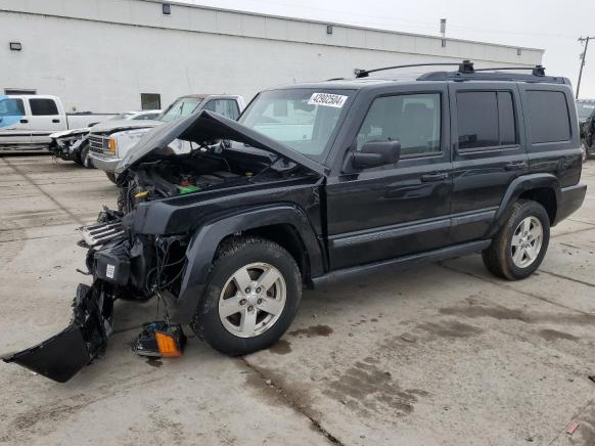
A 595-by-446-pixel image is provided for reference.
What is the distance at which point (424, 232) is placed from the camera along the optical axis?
4.24 metres

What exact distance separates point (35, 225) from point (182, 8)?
17732 millimetres

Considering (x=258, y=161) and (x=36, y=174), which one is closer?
(x=258, y=161)

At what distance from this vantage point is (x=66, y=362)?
303 cm

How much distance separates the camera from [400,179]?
4.02m

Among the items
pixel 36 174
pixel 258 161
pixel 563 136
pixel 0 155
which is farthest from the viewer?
pixel 0 155

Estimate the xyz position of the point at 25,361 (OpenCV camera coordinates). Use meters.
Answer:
(-1.46, 0.74, 2.87)

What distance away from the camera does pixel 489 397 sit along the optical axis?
3.09 m

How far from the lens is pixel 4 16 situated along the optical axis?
18800 mm

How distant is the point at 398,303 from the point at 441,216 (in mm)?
822

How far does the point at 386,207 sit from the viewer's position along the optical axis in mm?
3998

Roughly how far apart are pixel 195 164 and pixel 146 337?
1.54 metres

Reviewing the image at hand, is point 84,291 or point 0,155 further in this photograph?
point 0,155

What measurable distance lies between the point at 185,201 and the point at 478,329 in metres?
2.39

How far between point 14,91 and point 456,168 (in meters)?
19.3

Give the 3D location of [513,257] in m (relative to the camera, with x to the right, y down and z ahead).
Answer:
(2.04, 0.32, 5.01)

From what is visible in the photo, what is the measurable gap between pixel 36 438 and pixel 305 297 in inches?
95.4

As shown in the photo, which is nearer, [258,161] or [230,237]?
[230,237]

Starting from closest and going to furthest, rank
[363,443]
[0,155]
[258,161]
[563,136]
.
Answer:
[363,443], [258,161], [563,136], [0,155]

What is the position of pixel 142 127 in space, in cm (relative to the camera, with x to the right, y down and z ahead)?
(-292, -180, 1012)

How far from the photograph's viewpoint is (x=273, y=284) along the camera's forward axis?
359cm

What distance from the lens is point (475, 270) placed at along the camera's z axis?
5.46 metres

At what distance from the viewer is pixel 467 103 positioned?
174 inches
